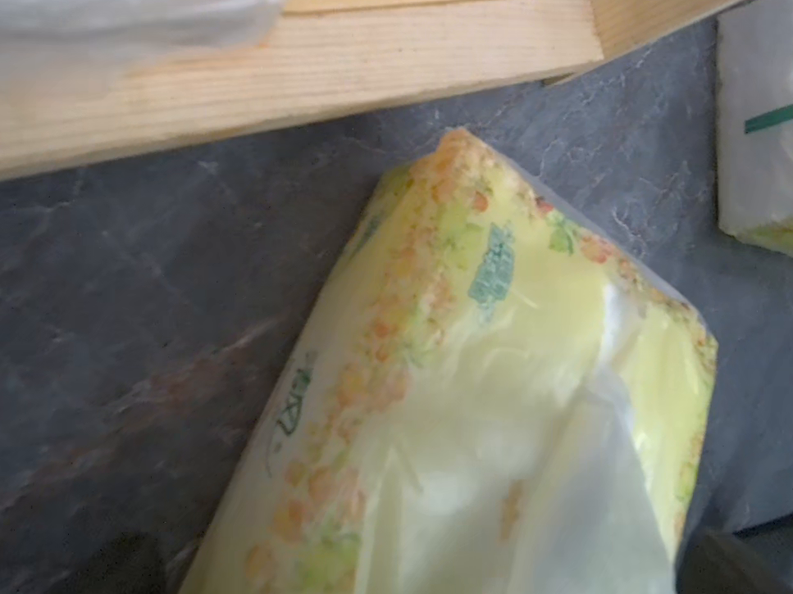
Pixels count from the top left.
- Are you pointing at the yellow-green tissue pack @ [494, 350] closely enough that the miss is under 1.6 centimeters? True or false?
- False.
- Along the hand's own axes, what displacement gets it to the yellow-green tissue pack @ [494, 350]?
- 1.6 centimeters to the right, 2.4 centimeters up, 2.4 centimeters forward.
